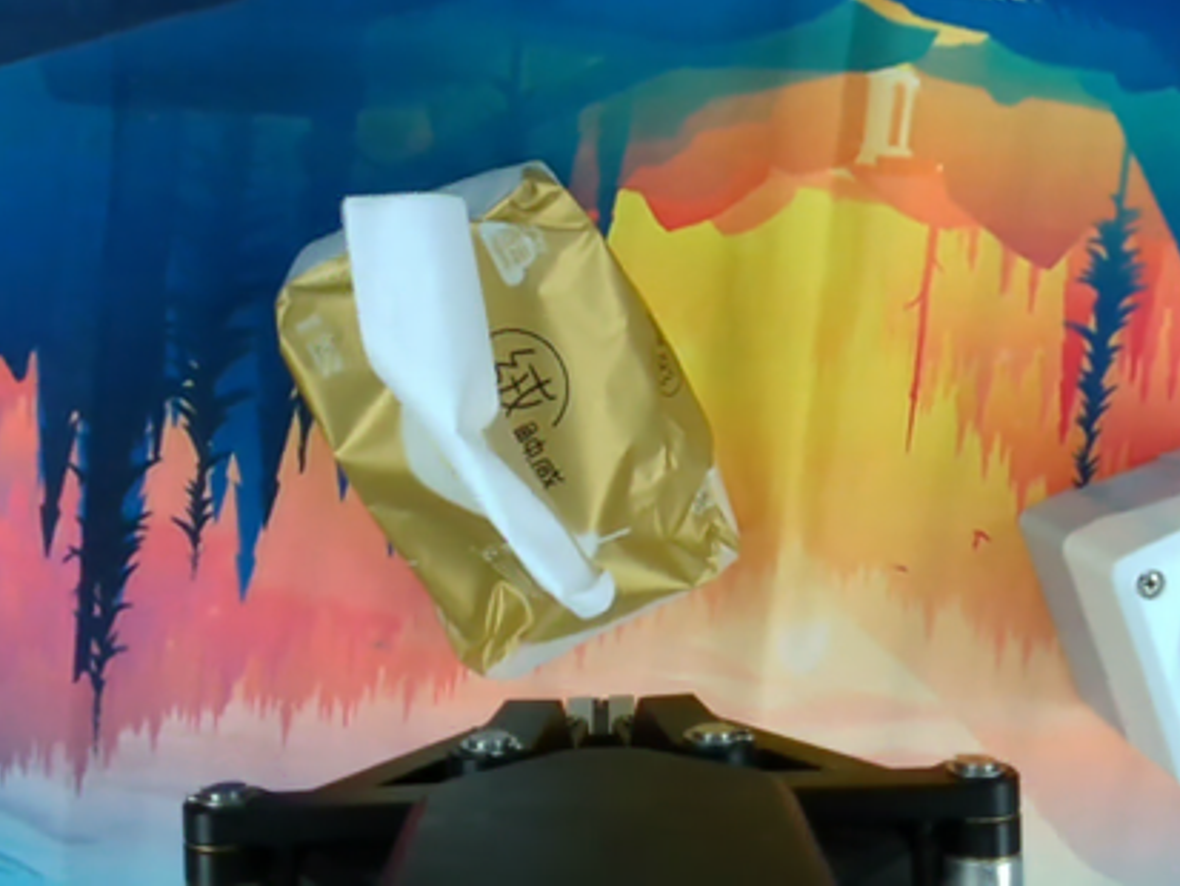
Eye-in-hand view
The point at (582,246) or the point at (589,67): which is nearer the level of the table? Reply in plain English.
The point at (589,67) is lower.
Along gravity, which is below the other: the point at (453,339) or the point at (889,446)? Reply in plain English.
It's the point at (889,446).
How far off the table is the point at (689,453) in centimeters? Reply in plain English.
Its height is 3.9 cm.
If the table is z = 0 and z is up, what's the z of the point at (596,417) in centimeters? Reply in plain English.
Its height is 5.4 cm.
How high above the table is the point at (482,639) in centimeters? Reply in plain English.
It's 3.0 cm up.
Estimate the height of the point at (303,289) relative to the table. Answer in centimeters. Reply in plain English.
Its height is 4.5 cm.
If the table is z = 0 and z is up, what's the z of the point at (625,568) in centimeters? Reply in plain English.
It's 5.8 cm up.
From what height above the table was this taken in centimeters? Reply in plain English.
It's 40.5 cm up.
